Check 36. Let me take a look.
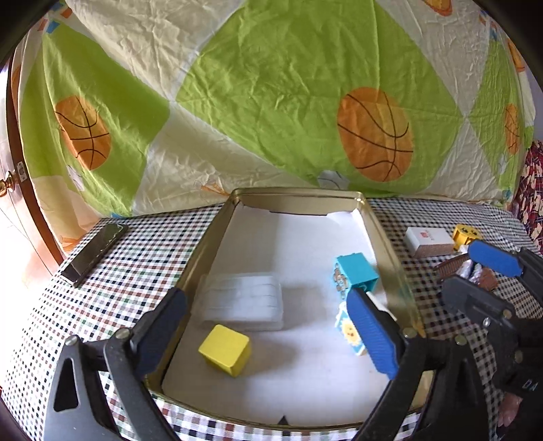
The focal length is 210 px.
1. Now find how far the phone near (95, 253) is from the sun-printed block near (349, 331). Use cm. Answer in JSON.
{"result_cm": 38.2}
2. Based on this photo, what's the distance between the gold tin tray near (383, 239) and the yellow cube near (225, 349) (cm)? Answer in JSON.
{"result_cm": 19.0}
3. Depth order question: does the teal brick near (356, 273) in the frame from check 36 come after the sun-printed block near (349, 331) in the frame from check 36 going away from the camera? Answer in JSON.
{"result": true}
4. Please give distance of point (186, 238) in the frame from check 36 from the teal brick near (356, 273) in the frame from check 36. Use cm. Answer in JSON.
{"result_cm": 24.0}
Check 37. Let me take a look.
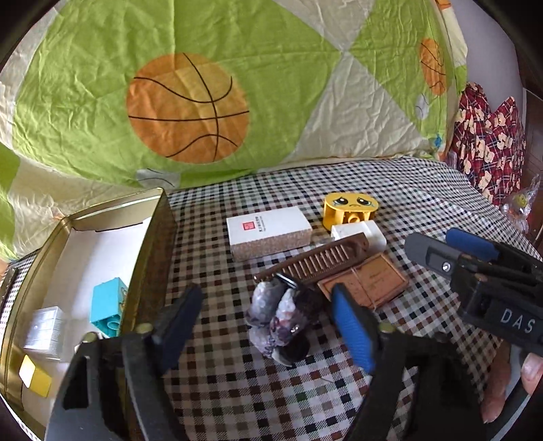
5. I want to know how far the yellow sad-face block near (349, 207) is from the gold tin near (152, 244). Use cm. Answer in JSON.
{"result_cm": 19.5}
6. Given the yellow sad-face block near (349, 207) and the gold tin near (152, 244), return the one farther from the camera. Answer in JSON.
{"result": "yellow sad-face block"}
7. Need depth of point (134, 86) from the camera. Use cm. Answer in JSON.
{"result_cm": 16.5}
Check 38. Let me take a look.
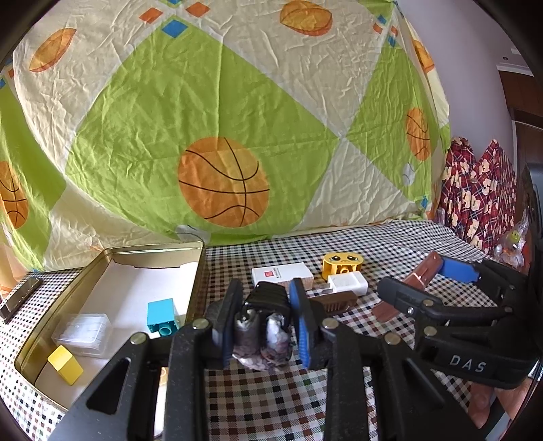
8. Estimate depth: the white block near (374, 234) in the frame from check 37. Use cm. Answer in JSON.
{"result_cm": 18.2}
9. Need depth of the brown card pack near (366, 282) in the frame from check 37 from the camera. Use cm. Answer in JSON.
{"result_cm": 14.9}
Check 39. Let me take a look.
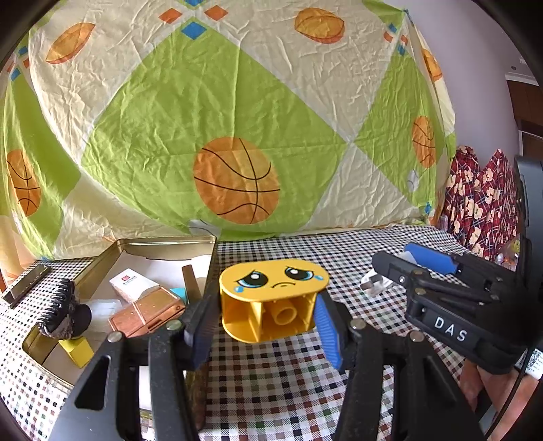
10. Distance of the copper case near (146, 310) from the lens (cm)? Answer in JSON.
{"result_cm": 15.7}
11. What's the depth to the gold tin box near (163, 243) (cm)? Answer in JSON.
{"result_cm": 33.7}
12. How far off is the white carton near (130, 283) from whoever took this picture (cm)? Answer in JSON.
{"result_cm": 23.0}
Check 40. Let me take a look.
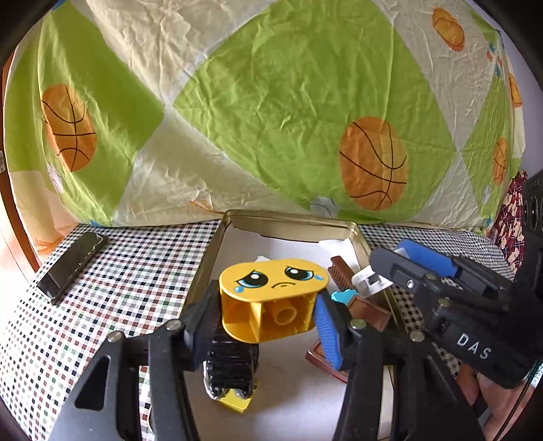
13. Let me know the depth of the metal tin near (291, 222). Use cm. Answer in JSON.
{"result_cm": 30.9}
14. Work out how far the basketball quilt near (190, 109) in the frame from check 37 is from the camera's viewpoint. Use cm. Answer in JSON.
{"result_cm": 21.2}
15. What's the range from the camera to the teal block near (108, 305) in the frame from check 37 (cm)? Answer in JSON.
{"result_cm": 11.8}
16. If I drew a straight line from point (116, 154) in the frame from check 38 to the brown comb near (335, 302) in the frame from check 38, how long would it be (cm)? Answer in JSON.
{"result_cm": 38.7}
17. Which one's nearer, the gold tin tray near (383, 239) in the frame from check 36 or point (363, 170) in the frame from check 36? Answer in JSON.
{"result": "gold tin tray near (383, 239) in the frame from check 36"}
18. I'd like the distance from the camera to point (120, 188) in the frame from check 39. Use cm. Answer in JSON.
{"result_cm": 30.8}
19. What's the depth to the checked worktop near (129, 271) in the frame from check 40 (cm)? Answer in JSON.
{"result_cm": 23.8}
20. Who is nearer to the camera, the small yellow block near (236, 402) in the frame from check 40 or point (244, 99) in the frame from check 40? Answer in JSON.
{"result": "small yellow block near (236, 402) in the frame from check 40"}
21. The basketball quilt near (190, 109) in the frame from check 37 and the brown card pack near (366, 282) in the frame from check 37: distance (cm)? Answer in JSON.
{"result_cm": 26.6}
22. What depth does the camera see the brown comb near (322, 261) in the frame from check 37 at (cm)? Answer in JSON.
{"result_cm": 16.0}
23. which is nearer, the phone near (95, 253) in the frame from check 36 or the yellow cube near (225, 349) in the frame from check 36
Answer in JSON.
{"result": "yellow cube"}
